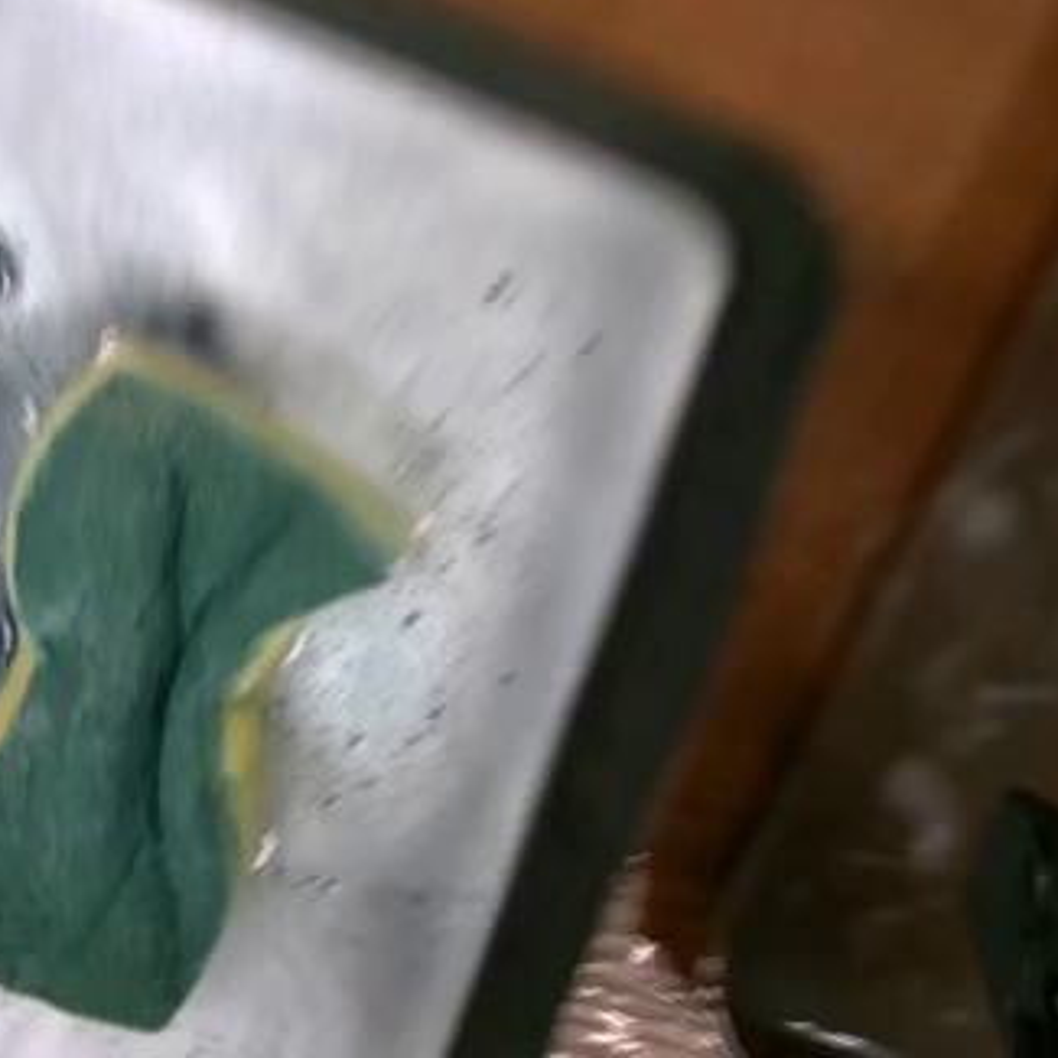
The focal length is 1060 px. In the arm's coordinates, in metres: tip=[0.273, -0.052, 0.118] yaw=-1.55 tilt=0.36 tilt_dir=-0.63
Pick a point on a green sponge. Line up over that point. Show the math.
Green sponge: pixel (190, 525)
Going straight down, the gripper lands at: (314, 560)
Gap right in the image ≈ -0.023 m
Gap up in the image ≈ 0.008 m
Image right, in the arm's axes = (cos(yaw), sin(yaw)) = (cos(-1.55), sin(-1.55)) = (0.021, -1.000)
Image up, in the arm's axes = (-sin(yaw), cos(yaw)) = (1.000, 0.021)
Move = gap right · image right + gap up · image up = -0.023 · (0.021, -1.000) + 0.008 · (1.000, 0.021) = (0.008, 0.023) m
Target = tip + move = (0.273, -0.052) + (0.008, 0.023) = (0.281, -0.029) m
Distance to move = √(0.008² + 0.023²) = 0.024 m
Already lined up (within 0.02 m)? 0.024 ≥ 0.02, so no
